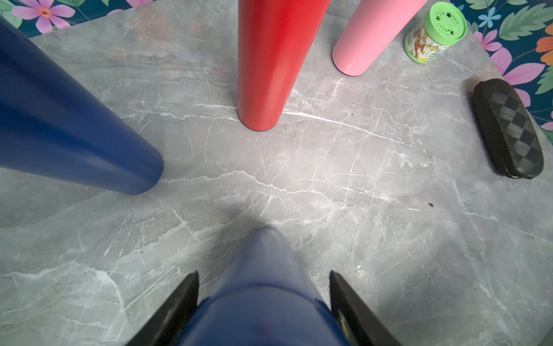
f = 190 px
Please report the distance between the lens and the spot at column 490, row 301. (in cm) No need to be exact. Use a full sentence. The spot at column 490, row 301 lies at roughly 27 cm from the camera.
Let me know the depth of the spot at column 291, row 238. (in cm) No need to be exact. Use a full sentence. The camera is separated from the spot at column 291, row 238 by 25 cm.
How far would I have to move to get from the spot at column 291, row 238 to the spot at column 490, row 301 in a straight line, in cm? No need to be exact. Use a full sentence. A straight line from the spot at column 291, row 238 to the spot at column 490, row 301 would be 30 cm long.
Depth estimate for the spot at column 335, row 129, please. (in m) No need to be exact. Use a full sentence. The depth of the spot at column 335, row 129 is 0.29 m.
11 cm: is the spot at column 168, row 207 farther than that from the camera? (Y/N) Y
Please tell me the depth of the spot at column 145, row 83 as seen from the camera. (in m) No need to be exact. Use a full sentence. The distance between the lens and the spot at column 145, row 83 is 0.26 m.
